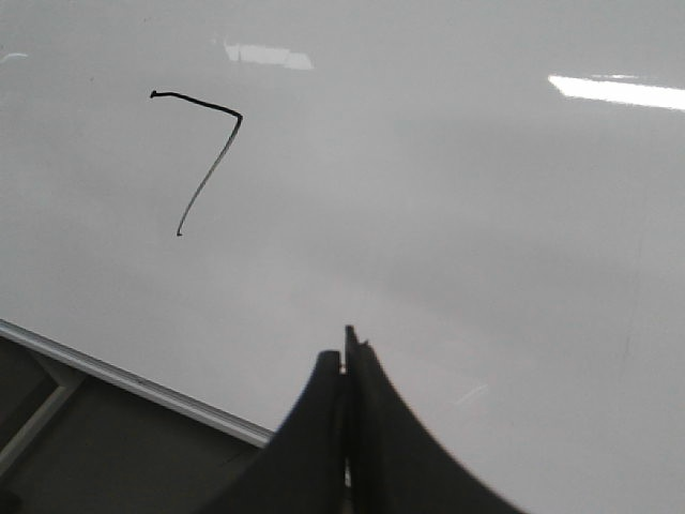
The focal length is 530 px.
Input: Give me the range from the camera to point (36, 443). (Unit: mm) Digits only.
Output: 1163
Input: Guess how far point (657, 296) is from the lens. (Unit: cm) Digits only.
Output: 29.4
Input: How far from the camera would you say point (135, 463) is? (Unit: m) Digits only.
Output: 1.143
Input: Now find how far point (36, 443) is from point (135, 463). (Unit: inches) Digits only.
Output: 8.9
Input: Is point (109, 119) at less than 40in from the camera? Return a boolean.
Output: true
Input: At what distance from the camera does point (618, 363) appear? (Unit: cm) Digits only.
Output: 31.1
